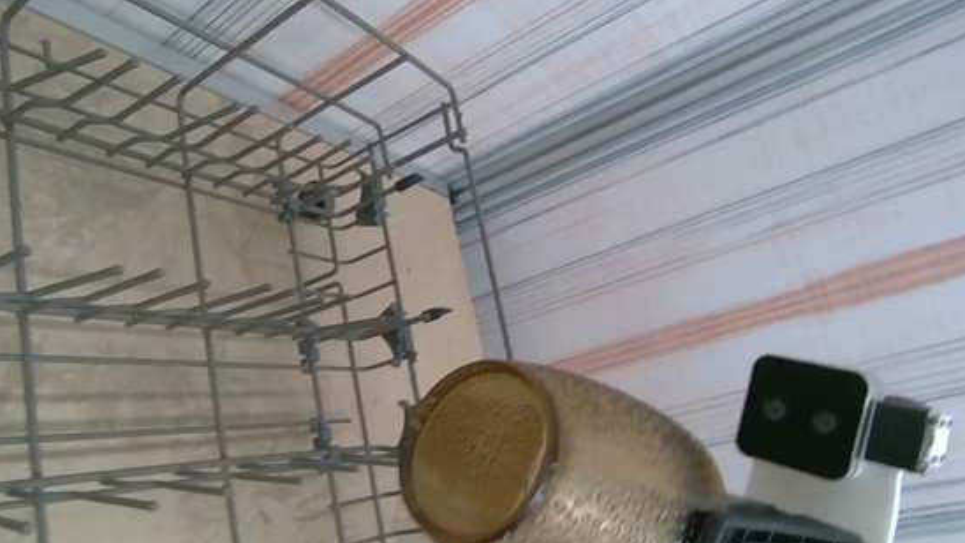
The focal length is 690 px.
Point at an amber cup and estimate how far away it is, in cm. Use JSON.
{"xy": [545, 476], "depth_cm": 15.7}
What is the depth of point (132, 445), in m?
0.40
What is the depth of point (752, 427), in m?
0.27
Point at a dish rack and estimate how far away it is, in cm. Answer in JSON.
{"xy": [113, 157], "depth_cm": 44.1}
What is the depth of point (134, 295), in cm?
42.6
